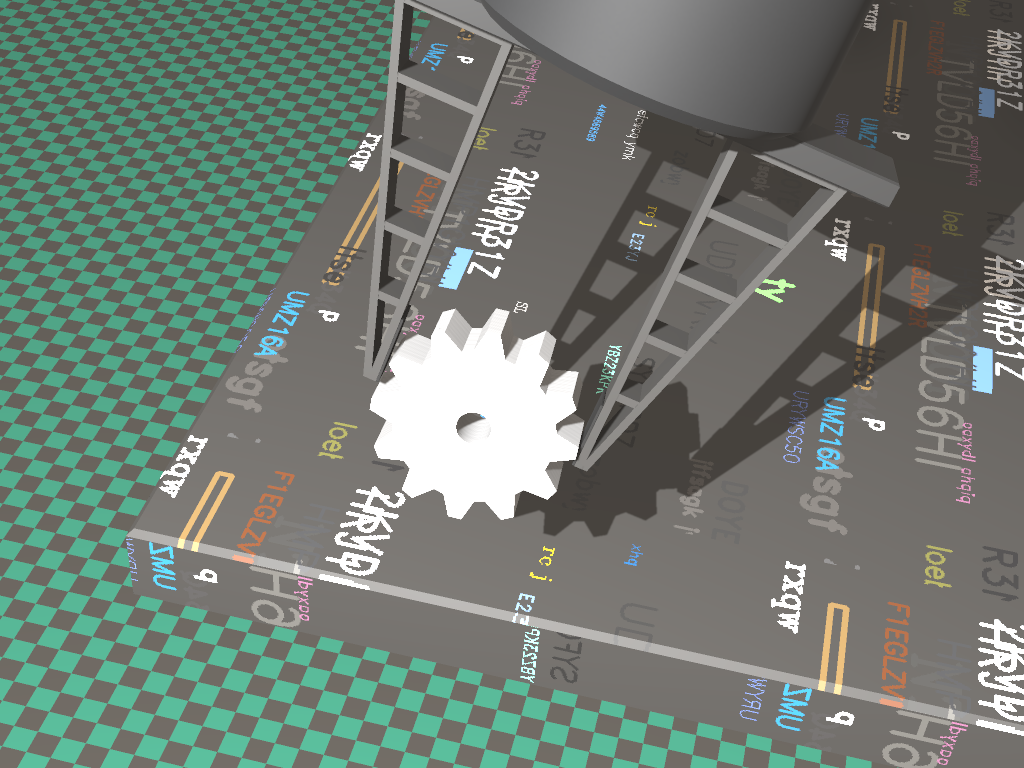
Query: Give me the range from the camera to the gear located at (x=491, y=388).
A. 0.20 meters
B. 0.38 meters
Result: B
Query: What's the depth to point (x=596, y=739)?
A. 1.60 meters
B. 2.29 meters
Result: A
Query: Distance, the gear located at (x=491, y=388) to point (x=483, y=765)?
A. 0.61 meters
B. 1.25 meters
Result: B
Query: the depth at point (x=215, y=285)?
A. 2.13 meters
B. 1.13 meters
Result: A
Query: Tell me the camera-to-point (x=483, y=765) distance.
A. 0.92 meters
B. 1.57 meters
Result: B
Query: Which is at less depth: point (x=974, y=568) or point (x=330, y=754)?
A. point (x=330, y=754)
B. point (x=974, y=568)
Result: B
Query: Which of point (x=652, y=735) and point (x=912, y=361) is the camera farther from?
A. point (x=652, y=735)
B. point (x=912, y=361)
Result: A
